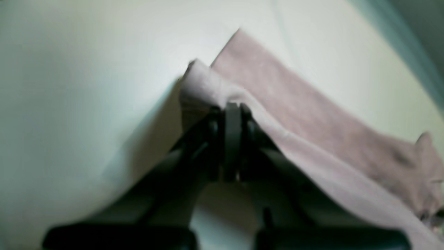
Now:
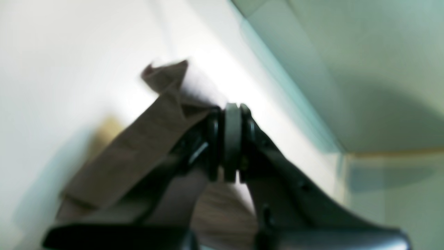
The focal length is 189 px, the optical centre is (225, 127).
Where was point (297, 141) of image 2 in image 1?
[418, 84]
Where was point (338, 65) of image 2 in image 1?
out of view
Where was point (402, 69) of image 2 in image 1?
out of view
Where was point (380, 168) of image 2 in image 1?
out of view
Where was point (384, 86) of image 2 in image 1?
out of view
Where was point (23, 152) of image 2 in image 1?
[148, 63]
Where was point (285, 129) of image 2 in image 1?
[403, 67]
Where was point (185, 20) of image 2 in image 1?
out of view
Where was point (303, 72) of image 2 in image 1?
out of view
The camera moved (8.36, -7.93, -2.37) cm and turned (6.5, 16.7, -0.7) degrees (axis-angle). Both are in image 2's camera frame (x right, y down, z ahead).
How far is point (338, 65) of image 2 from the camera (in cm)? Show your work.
Same point in image 1: out of view, so can't triangulate
Depth by eye ≈ 52.3 cm
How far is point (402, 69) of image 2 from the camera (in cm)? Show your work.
Same point in image 1: out of view, so can't triangulate
Depth by eye ≈ 47.4 cm
